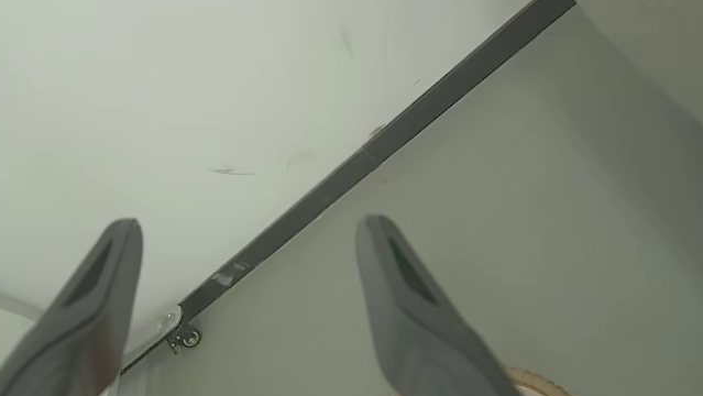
Input: Measured from the camera, is the spot at column 517, row 193 farther than the spot at column 639, row 220?
[A] Yes [B] No
Output: A
Input: Measured from the camera, is the spot at column 42, row 175 farther than the spot at column 618, row 120?
[A] Yes [B] No
Output: A
Input: Depth estimate for the spot at column 314, row 87, please.
[A] 206 millimeters [B] 391 millimeters [C] 742 millimeters [D] 108 millimeters
Output: C
Input: Judging from the image, how far is the spot at column 42, row 175 from the spot at column 314, row 87?
[A] 416 millimeters [B] 898 millimeters
Output: A
